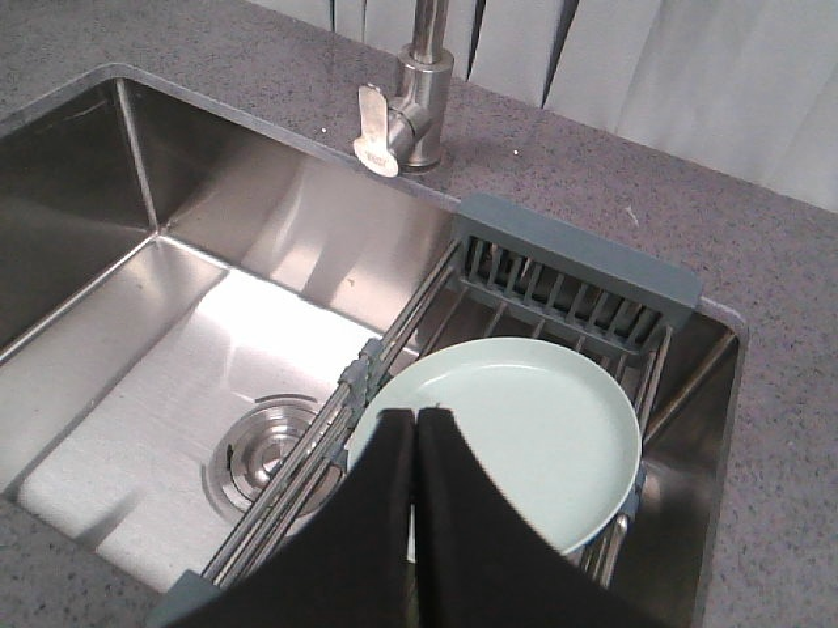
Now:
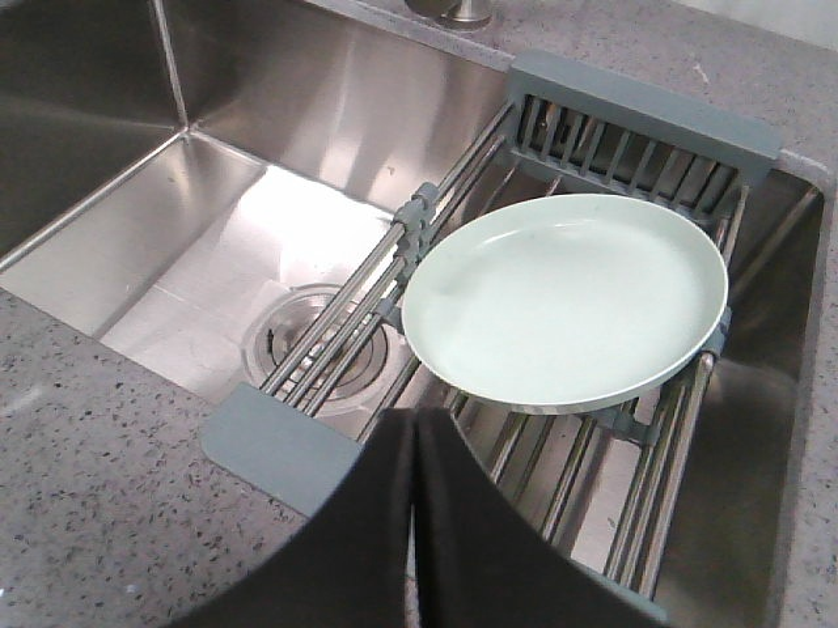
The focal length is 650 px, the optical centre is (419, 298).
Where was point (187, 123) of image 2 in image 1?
[157, 227]
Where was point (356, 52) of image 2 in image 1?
[316, 182]
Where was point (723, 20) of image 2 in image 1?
[655, 155]
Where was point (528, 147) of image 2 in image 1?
[476, 274]
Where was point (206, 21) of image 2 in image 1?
[175, 143]
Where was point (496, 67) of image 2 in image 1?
[444, 208]
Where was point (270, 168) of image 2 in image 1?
[232, 270]
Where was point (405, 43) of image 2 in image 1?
[361, 179]
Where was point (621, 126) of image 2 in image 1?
[556, 269]
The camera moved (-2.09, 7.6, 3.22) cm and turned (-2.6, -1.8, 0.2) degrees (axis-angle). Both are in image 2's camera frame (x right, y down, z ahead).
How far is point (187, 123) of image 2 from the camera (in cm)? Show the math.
Same point in image 1: (157, 227)
Lens distortion: small
With the camera's turn undone = (157, 227) rotated by (2.6, 1.8, -0.2) degrees = (179, 199)
Shift in y = 199 - 123 = 76 px
Pixels from centre = 199 - 298 = -99 px
Depth = (focal length * move down - pixels from centre * move ahead) / shift = (650 * 7.6 - (-99) * 3.22) / 76 = (4940 - (-318.78)) / 76 = 5258.78 / 76 = 69.2 cm
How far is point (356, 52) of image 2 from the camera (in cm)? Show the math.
Same point in image 1: (316, 182)
Lens distortion: small
With the camera's turn undone = (316, 182) rotated by (2.6, 1.8, -0.2) degrees = (336, 152)
Shift in y = 152 - 52 = 100 px
Pixels from centre = 152 - 298 = -146 px
Depth = (focal length * move down - pixels from centre * move ahead) / shift = (650 * 7.6 - (-146) * 3.22) / 100 = (4940 - (-470.12)) / 100 = 5410.12 / 100 = 54.1 cm
